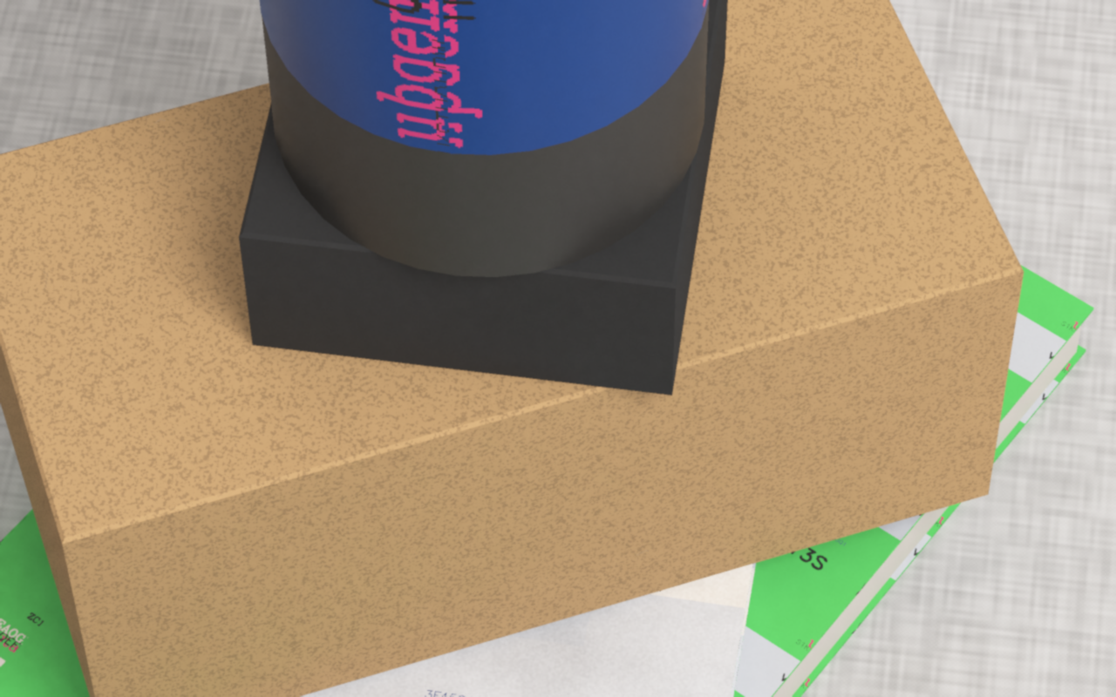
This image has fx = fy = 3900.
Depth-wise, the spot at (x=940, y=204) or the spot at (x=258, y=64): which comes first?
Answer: Pretty sure it's the spot at (x=940, y=204).
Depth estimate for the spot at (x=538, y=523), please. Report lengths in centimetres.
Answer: Roughly 83.4 cm.
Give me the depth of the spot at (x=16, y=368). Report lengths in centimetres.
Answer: 80.3 cm.
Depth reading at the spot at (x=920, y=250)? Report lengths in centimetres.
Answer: Roughly 81.8 cm from the viewpoint.
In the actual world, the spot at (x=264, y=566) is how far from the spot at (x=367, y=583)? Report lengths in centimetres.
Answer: Close to 2.8 cm.
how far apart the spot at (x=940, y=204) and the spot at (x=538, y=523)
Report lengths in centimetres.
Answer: 10.9 cm or so.
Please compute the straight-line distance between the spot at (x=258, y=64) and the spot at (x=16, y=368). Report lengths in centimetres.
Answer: Just about 21.6 cm.
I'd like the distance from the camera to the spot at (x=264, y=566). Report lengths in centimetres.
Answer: Depth: 81.2 cm.
